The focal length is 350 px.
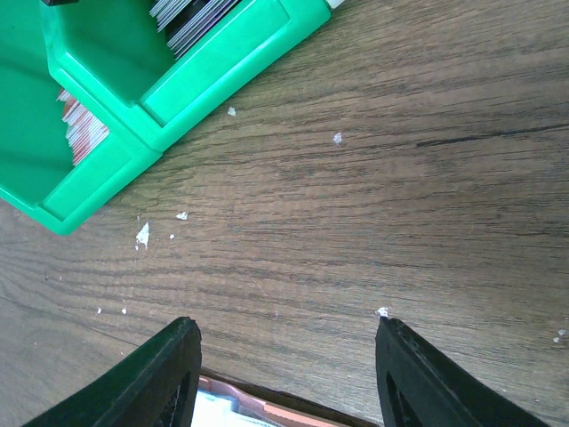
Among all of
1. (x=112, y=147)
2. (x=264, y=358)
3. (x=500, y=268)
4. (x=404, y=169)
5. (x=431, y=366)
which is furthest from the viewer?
(x=112, y=147)

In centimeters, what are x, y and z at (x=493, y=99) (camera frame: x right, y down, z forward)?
(8.5, -4.6, 13.9)

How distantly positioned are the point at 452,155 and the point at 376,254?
5.4 centimetres

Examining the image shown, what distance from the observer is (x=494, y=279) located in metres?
0.13

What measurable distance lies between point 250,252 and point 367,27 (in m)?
0.13

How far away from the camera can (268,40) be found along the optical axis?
6.59 inches

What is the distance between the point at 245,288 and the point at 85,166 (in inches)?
5.04

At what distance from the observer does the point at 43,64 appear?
288 mm

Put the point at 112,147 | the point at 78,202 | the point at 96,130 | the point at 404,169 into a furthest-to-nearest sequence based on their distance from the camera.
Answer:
the point at 96,130 > the point at 78,202 > the point at 112,147 > the point at 404,169

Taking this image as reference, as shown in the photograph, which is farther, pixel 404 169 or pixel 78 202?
pixel 78 202

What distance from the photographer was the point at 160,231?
0.793 ft

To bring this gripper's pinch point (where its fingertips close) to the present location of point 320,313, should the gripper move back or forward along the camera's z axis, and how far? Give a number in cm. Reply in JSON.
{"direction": "forward", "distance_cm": 7.6}

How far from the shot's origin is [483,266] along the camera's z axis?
136mm

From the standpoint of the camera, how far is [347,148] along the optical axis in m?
0.17

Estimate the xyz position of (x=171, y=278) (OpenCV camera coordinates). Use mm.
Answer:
(-75, 44, 232)

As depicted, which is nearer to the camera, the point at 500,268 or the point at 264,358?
the point at 500,268

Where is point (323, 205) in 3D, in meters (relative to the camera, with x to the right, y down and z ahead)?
(0.020, -0.004, 0.176)

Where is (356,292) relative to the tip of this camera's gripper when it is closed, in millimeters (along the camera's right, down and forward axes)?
(33, 2, 67)

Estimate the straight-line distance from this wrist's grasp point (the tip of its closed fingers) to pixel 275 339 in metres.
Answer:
0.09

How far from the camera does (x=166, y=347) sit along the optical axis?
0.07m

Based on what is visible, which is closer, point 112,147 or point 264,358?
point 264,358

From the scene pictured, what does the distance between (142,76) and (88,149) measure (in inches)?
4.05

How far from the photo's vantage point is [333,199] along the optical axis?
173 millimetres

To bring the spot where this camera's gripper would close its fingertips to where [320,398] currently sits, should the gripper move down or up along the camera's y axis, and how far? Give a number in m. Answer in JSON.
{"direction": "down", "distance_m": 0.055}

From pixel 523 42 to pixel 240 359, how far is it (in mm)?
200

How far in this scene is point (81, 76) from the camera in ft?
0.58

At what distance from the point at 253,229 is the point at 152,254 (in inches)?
3.57
